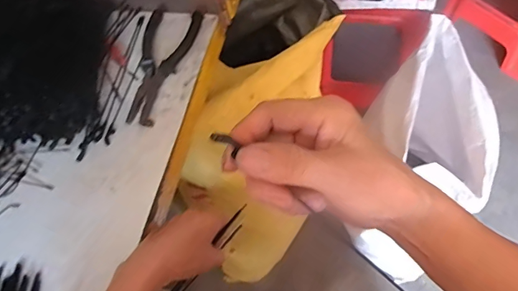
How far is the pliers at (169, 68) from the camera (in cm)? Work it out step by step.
Edge pixels: (196, 12), (140, 125)
True size across the view ≈ 16.4 cm
Size in the image = √((196 − 140)² + (125 − 12)²) = 126 px
Focal length ≈ 420 px
Depth = focal length × true size ÷ size in the image = 420 × 16.4 ÷ 126 = 54.7 cm
